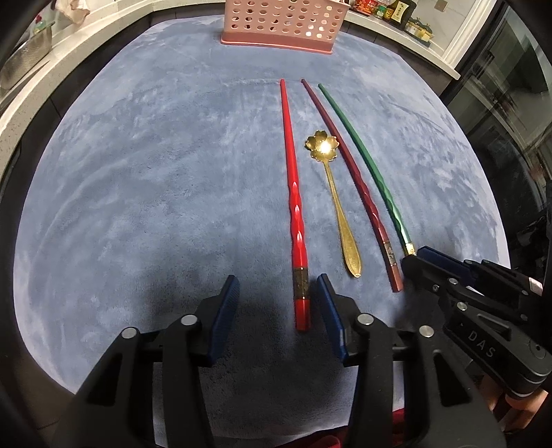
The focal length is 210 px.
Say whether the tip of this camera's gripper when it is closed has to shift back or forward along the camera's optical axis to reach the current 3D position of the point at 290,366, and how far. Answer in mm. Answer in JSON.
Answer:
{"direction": "back", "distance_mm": 23}

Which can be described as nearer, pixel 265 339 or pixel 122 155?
pixel 265 339

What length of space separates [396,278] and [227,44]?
0.363 metres

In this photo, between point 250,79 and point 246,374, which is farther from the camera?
point 250,79

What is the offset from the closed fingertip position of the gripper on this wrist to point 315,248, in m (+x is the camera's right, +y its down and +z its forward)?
(0.026, -0.019, 0.007)

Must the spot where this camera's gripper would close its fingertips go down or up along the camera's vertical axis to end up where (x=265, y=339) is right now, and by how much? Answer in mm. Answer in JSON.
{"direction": "down", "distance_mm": 33}

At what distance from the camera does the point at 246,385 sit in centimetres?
9.9

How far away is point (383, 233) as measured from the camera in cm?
14.6

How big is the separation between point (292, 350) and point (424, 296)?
0.381 feet

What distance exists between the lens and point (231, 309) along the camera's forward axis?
10.1cm

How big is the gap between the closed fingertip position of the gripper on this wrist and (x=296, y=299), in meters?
0.018

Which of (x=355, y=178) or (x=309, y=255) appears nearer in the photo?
(x=309, y=255)

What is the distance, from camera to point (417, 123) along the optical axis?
23.1 centimetres

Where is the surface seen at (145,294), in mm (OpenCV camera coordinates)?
(-81, 43, 108)

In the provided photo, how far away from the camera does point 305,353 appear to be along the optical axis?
0.368 ft

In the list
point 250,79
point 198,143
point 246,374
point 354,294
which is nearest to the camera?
point 246,374

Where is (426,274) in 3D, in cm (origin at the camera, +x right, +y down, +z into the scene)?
(10.4, 3.5, 11.7)

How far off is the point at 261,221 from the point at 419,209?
150 millimetres

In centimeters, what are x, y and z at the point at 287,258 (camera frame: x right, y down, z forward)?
(0.7, 2.2, 13.2)

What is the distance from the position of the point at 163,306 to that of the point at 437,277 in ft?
0.581

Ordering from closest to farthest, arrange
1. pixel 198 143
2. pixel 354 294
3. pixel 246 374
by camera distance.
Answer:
pixel 246 374, pixel 354 294, pixel 198 143

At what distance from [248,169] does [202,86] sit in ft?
0.403

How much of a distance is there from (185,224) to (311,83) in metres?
0.211

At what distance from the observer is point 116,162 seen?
134mm

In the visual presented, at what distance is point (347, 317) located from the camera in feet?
0.259

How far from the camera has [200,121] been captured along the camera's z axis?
0.528 feet

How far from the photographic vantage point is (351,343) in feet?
0.218
